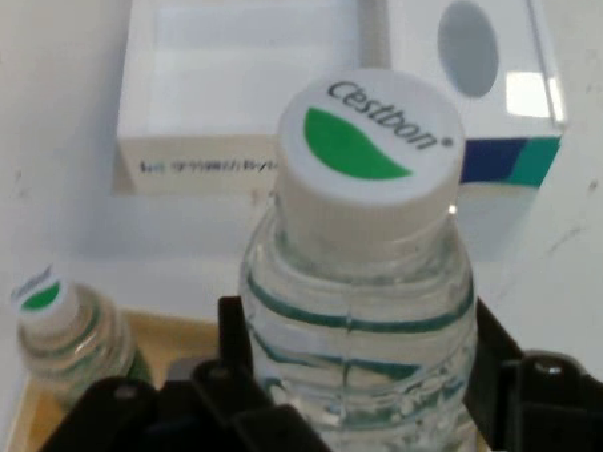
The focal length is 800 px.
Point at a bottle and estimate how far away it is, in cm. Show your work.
Position in the image: (76, 340)
Edge pixels: (21, 355), (120, 313)
Size in pixels = √((120 − 21)² + (355 − 313)²) = 108 px
Actual size ≈ 5.6 cm
Distance from the camera = focal length × actual size / size in pixels = 800 × 5.6 / 108 = 41.5 cm
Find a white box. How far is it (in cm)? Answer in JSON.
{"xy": [245, 17], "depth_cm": 70.2}
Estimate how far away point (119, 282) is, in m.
0.592
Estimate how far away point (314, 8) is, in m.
0.697
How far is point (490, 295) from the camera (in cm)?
55.1
